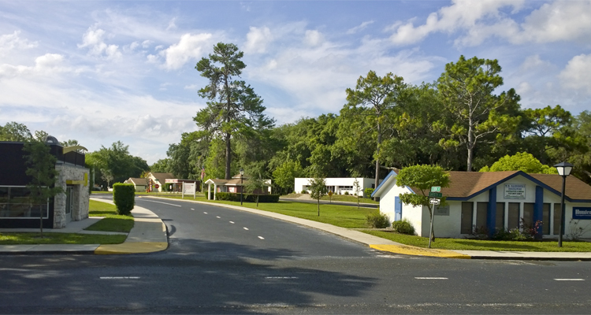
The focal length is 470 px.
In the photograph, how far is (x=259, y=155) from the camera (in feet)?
222

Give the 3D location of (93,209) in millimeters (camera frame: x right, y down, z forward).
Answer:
(-15091, 3912, 34938)

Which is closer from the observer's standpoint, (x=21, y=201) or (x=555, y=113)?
(x=21, y=201)

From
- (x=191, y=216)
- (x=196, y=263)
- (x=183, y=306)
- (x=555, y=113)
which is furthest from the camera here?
(x=555, y=113)

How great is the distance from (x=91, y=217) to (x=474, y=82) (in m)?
40.9

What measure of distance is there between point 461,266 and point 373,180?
59550 millimetres

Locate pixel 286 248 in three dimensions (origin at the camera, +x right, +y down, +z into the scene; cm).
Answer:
(-35, 354, 1822)

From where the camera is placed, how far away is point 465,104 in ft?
181

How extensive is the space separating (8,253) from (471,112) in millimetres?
48690

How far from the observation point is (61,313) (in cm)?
824

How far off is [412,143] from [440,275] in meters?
51.8

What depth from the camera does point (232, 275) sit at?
12.3m

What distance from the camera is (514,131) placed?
5322 centimetres

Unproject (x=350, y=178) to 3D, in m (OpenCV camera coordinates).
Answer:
(8.92, 3.40, 76.25)

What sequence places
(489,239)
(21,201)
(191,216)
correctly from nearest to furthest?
1. (21,201)
2. (489,239)
3. (191,216)

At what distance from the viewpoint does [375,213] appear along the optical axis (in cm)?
2872

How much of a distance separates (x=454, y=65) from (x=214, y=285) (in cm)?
4798

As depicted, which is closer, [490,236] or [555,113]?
[490,236]

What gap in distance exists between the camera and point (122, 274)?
38.7 ft

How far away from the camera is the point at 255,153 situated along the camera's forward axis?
64438 millimetres

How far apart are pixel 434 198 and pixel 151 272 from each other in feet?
41.1

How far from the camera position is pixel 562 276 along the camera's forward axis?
1397cm

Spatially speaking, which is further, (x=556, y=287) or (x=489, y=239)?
(x=489, y=239)
